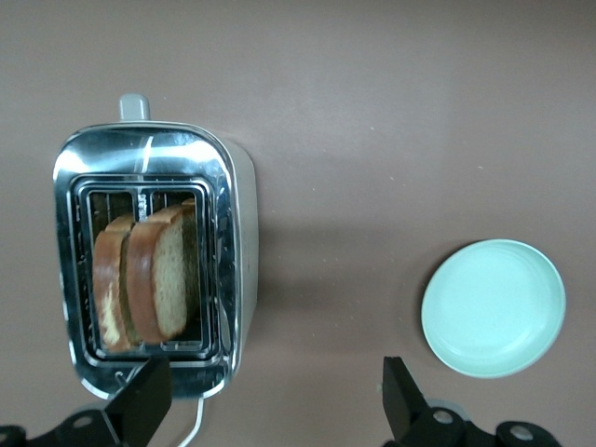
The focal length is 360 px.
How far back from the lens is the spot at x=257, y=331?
I'd estimate 20.2 in.
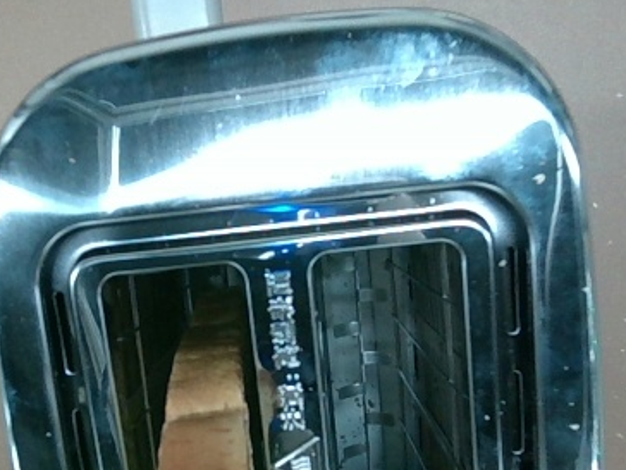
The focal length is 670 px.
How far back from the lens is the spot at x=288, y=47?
I'd estimate 6.2 in.
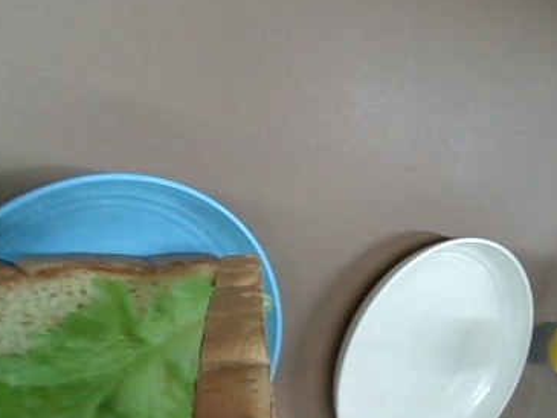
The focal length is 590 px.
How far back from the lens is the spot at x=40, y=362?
I'd estimate 10.3 in.
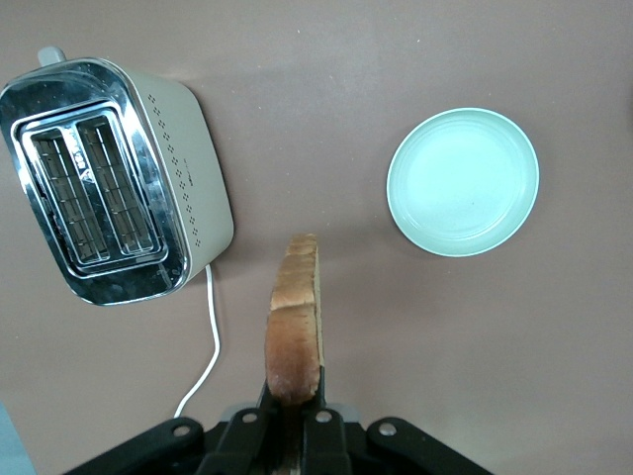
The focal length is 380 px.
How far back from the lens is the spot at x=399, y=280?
I'd estimate 22.8 in.
